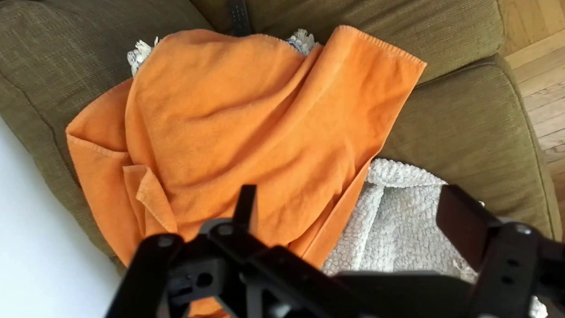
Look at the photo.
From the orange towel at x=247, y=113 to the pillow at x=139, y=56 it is 8.5 in.
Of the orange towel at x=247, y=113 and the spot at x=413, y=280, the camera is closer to the spot at x=413, y=280.
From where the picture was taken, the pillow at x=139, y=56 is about 23.7 in away.
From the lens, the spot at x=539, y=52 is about 42.8 in away.
